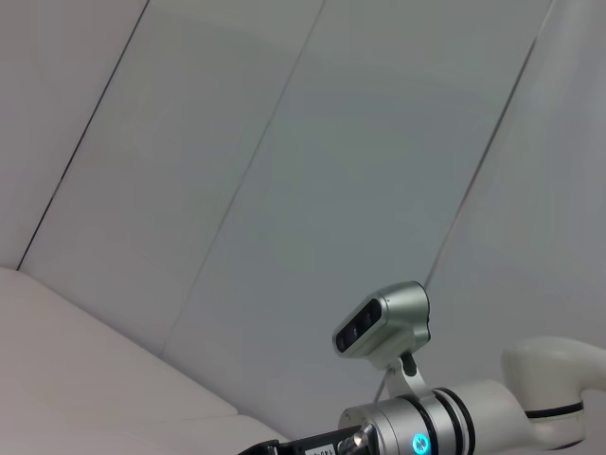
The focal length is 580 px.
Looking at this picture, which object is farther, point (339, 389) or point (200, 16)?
point (200, 16)

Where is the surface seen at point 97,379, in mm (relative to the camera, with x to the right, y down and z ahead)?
(-261, 194, 760)

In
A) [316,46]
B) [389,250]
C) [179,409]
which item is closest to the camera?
[179,409]

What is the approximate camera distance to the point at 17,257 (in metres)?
1.159

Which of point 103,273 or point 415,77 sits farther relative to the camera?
point 103,273

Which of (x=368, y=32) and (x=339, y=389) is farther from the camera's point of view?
(x=368, y=32)

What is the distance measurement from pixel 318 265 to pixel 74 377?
0.403m

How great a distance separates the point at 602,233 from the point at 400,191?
0.956ft

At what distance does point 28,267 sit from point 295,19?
28.18 inches

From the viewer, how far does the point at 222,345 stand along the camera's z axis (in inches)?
38.71

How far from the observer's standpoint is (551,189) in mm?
840

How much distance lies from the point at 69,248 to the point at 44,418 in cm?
62.0

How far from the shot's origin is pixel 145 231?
109.0cm

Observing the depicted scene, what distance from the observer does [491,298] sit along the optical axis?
83.6cm

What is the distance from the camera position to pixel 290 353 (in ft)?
3.065

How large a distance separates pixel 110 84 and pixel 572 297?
93.7 cm

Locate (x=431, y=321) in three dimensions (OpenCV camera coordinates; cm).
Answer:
(20.0, 13.5, 86.1)

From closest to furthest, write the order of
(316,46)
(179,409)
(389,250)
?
(179,409), (389,250), (316,46)

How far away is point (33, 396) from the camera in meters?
0.614

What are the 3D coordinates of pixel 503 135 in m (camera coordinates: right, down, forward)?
(0.314, -0.147, 0.884)

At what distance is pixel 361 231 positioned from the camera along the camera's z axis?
3.061 ft

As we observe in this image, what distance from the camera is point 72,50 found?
3.573ft

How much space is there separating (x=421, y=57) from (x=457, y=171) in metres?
0.210
